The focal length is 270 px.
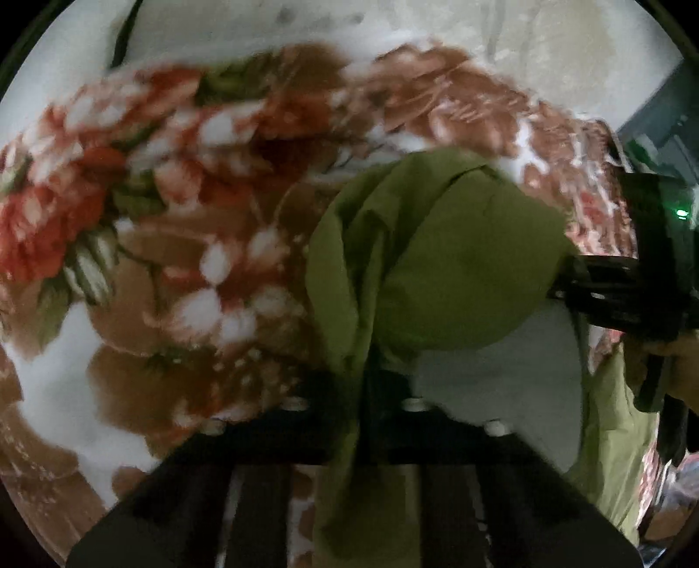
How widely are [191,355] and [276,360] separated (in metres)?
0.042

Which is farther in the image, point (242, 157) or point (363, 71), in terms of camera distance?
point (363, 71)

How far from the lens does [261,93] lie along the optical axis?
5.37 inches

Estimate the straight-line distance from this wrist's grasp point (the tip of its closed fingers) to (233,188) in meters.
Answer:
0.115

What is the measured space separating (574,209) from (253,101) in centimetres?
42.0

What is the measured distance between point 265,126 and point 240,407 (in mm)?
158

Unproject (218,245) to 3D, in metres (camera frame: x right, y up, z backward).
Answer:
(-0.068, 0.022, -0.121)

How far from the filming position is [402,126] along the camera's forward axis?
18.3cm

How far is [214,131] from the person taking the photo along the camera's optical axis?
4.81 inches

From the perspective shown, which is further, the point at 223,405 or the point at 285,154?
the point at 285,154

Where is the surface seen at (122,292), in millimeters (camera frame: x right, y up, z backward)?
(-110, -2, -92)

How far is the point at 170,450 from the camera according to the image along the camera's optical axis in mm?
89

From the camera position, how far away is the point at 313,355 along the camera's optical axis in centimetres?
13.1

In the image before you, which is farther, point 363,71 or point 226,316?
point 363,71

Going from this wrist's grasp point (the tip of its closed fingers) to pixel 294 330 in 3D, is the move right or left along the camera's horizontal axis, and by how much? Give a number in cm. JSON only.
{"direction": "left", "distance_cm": 2.9}

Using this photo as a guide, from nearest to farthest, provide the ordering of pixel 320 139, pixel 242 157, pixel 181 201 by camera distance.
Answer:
pixel 181 201 < pixel 242 157 < pixel 320 139

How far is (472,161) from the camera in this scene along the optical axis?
14.3cm

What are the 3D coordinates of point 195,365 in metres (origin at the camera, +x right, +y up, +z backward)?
(-0.072, -0.035, -0.104)

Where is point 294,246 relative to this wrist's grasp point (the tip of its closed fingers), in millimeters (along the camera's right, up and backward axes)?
(-31, 58, -10)

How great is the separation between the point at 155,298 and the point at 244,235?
0.185 ft

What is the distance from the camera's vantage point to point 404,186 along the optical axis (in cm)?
13.2

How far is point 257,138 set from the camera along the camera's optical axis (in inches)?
5.42

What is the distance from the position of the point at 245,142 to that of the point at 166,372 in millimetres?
134

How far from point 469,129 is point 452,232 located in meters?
0.164

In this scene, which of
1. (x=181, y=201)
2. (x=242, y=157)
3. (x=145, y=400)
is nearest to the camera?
(x=145, y=400)

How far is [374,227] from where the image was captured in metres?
0.124

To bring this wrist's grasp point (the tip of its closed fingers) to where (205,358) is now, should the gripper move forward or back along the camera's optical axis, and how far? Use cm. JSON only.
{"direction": "back", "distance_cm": 2.4}
